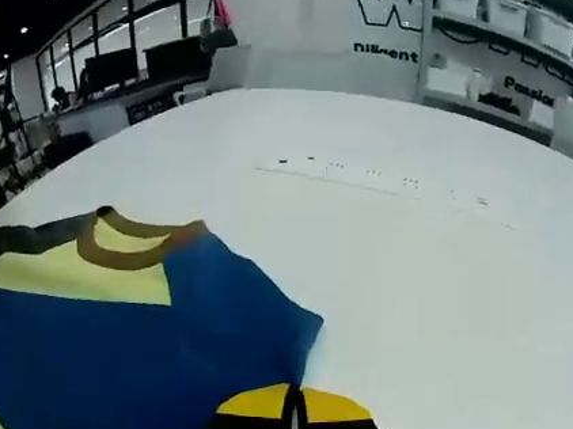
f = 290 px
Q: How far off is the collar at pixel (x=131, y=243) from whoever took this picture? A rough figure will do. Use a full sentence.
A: Relative to the camera, the collar at pixel (x=131, y=243) sits at a depth of 8 in.
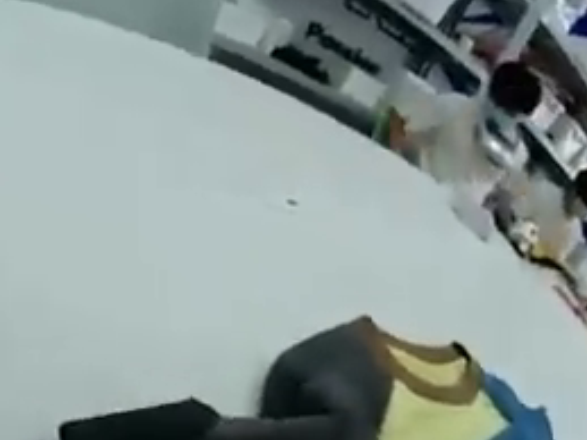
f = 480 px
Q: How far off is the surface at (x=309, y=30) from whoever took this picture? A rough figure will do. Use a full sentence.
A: Relative to the camera, the surface at (x=309, y=30) sits at a depth of 106 in.
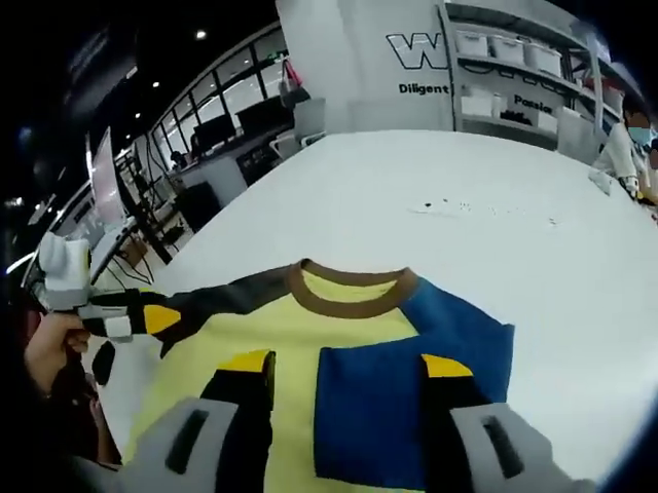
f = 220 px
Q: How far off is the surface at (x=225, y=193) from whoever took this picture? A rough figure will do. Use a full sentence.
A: Relative to the camera, the surface at (x=225, y=193) sits at a depth of 75 in.
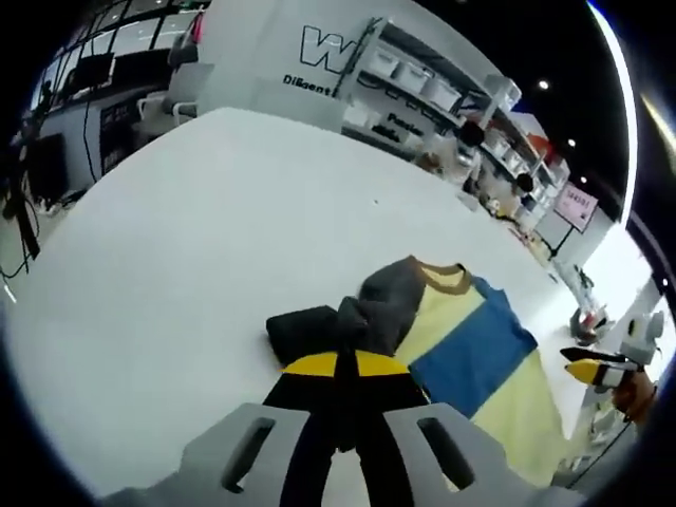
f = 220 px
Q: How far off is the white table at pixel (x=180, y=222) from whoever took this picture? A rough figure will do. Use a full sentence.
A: Relative to the camera, the white table at pixel (x=180, y=222) sits at a depth of 8 in.
